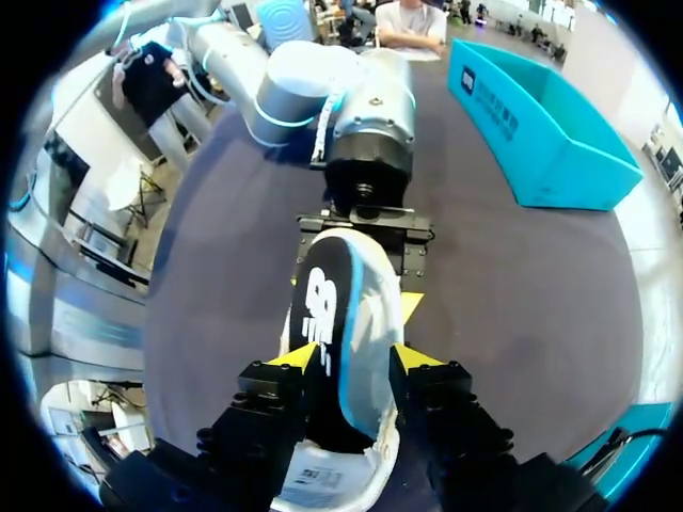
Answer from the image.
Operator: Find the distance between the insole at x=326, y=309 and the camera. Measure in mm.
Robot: The camera is 117 mm from the insole at x=326, y=309.
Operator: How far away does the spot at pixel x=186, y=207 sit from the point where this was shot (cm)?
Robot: 34.4 cm or so.
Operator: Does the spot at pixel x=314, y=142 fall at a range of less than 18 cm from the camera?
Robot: No.
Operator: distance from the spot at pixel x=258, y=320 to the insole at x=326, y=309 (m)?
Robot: About 0.170 m.
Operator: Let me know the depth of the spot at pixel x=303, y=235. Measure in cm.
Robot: Roughly 21.8 cm.
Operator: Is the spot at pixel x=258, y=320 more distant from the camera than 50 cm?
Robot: No.
